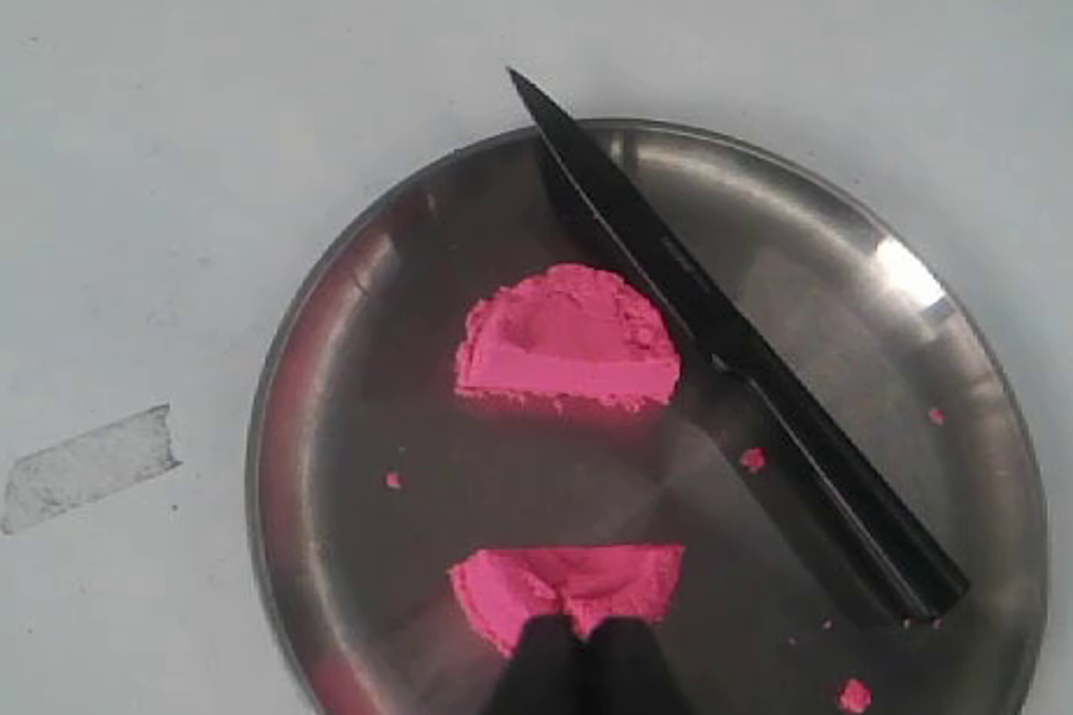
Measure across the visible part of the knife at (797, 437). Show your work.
Real size ≈ 21.7 cm
Opposite edges: (531, 118), (944, 613)
Apparent size = √((944 − 531)² + (613 − 118)²) = 645 px
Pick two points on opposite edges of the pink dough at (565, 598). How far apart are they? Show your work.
Real size ≈ 6.5 cm
Opposite edges: (458, 603), (674, 593)
Apparent size = √((674 − 458)² + (603 − 593)²) = 216 px
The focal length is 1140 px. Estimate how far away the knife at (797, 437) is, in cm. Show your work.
Depth = focal length × real size ÷ apparent size = 1140 × 21.7 ÷ 645 = 38.4 cm
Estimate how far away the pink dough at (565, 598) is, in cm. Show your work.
Depth = focal length × real size ÷ apparent size = 1140 × 6.5 ÷ 216 = 34.3 cm
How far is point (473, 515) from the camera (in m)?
0.358
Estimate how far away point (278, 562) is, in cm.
33.0
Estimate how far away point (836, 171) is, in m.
0.441
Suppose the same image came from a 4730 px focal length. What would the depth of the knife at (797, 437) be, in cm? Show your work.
Depth = focal length × real size ÷ apparent size = 4730 × 21.7 ÷ 645 = 159.1 cm
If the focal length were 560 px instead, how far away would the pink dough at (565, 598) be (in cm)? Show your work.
Depth = focal length × real size ÷ apparent size = 560 × 6.5 ÷ 216 = 16.9 cm
